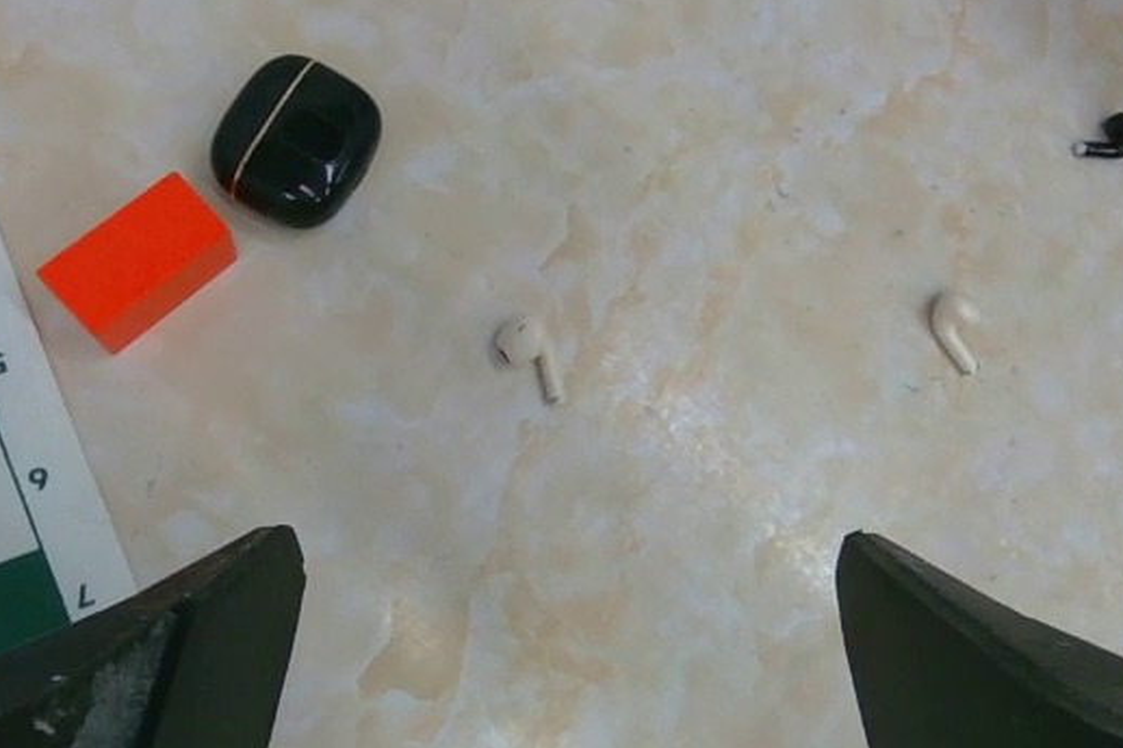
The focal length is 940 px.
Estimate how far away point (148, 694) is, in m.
0.098
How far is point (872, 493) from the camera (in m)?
0.342
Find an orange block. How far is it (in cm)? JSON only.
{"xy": [152, 252], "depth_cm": 27.3}
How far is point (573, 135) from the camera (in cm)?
33.7
